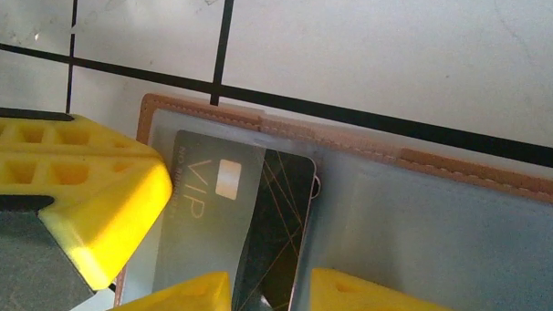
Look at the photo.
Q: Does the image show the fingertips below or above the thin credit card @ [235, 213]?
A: below
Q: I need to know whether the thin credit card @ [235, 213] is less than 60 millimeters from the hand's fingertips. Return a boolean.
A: true
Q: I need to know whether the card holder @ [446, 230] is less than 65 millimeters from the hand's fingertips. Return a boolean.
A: true
